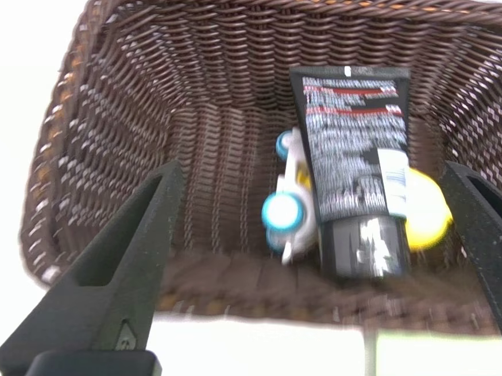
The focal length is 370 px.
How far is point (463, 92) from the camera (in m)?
0.278
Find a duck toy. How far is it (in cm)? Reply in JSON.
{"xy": [293, 214], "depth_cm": 22.1}
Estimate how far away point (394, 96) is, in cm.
23.1
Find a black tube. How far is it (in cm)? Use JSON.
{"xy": [356, 163], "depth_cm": 20.5}
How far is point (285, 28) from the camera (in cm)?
25.2
